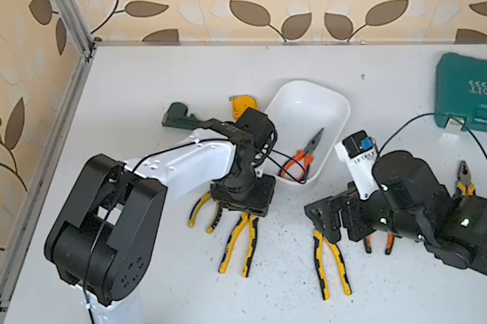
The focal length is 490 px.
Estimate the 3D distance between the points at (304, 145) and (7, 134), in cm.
58.8
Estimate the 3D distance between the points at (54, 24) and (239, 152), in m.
0.70
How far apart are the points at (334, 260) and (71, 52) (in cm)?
83.3
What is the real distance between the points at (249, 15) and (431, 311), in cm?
75.2
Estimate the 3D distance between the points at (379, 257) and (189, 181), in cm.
46.0
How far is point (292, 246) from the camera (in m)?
0.91
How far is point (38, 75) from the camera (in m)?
1.07
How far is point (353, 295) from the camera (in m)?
0.85
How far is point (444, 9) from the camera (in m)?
1.18
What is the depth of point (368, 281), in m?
0.87
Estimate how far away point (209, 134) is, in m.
0.69
